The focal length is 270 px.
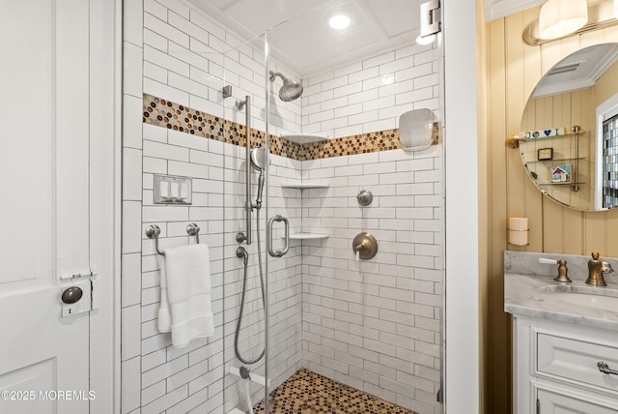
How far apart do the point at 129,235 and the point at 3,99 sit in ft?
2.09

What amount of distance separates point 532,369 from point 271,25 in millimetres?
2200

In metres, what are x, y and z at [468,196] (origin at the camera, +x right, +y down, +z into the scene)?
(0.60, -0.04, 1.01)

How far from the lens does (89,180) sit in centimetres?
115

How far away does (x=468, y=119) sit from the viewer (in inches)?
39.8

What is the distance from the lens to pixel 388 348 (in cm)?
122

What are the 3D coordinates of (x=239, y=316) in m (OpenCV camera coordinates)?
(-0.42, 0.67, 1.65)

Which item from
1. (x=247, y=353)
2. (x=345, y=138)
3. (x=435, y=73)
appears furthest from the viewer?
(x=247, y=353)

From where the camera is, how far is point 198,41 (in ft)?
5.06

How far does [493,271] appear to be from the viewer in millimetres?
1670

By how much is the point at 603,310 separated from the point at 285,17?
82.1 inches

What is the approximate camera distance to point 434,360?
3.67 ft

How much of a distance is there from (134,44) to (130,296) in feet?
3.84

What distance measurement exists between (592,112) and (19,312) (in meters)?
2.76

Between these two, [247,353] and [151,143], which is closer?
[151,143]

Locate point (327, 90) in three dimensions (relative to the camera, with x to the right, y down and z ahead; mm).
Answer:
(94, -583, 1359)

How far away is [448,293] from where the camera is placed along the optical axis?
1037 mm

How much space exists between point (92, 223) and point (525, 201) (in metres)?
2.26

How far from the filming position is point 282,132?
1476mm

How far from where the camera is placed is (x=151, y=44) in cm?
133

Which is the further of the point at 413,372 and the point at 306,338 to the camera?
the point at 306,338

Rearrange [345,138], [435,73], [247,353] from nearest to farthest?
[435,73] < [345,138] < [247,353]
